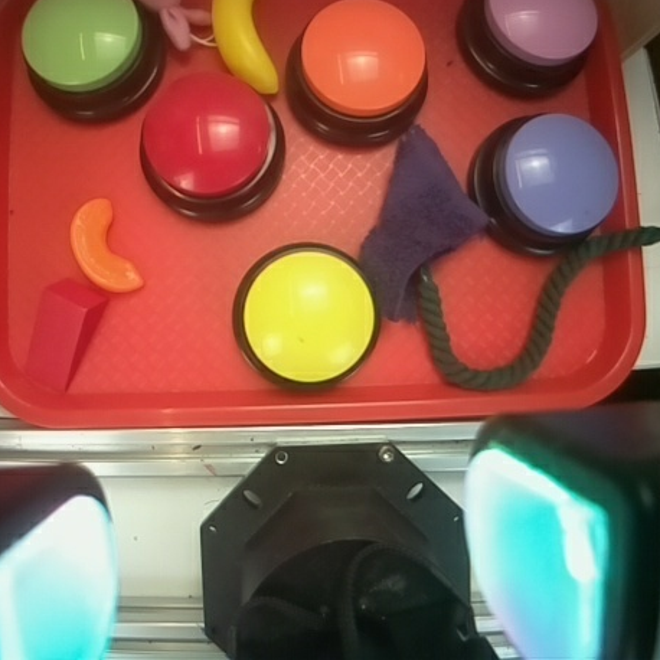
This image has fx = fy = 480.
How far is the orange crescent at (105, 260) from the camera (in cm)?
28.1
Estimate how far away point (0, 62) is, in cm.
28.8
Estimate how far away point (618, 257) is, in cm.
28.8
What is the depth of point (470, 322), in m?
0.290
